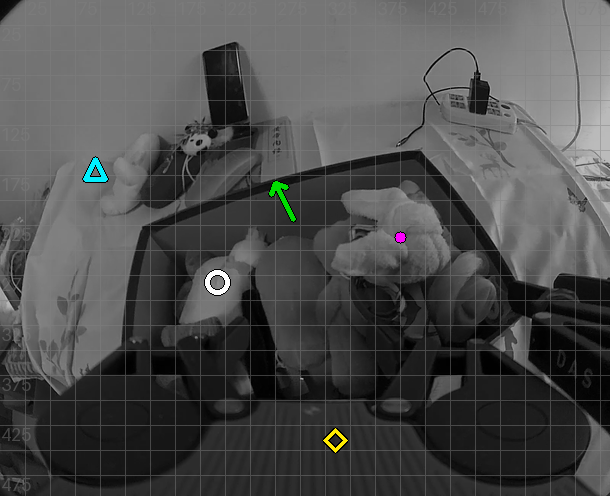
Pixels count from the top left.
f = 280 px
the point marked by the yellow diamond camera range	4.8 cm
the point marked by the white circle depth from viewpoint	27.7 cm
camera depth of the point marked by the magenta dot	19.7 cm
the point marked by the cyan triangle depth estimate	51.2 cm
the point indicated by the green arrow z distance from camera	28.4 cm
